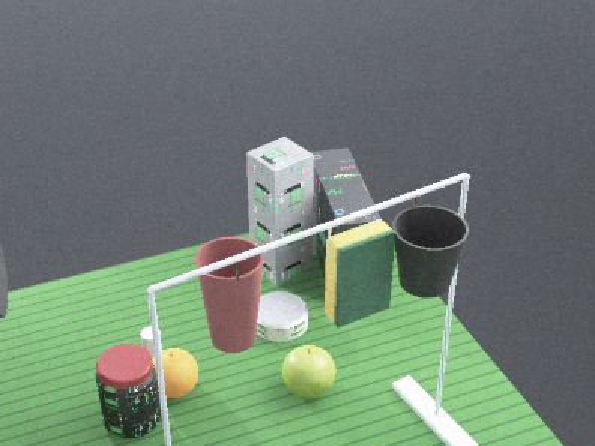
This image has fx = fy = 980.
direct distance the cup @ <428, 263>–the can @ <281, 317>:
46 cm.
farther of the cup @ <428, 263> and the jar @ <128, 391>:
The jar.
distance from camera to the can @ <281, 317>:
145 cm.
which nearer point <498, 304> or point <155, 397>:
Point <155, 397>.
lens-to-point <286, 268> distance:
156 cm.
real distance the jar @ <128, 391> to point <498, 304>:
185 cm.
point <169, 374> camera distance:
133 cm.
